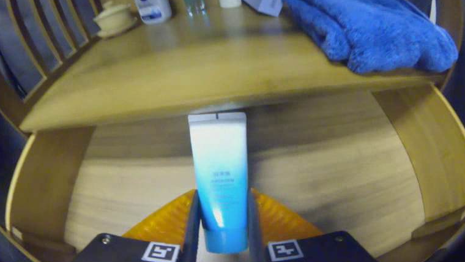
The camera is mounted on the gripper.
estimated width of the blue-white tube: 1.5 inches
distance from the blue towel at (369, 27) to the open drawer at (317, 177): 7.7 inches
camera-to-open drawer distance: 8.4 inches
